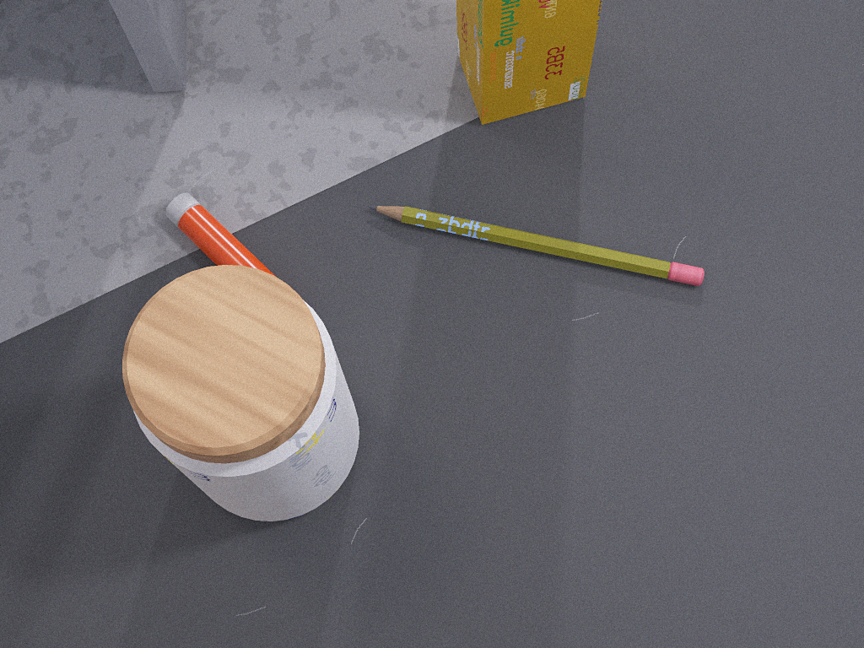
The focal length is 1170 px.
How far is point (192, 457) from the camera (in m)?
0.362
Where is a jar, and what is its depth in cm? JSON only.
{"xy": [242, 391], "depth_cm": 35.8}
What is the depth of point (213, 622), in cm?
44.2
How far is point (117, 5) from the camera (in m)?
0.453
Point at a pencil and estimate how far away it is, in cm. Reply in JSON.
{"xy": [545, 244], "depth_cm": 48.0}
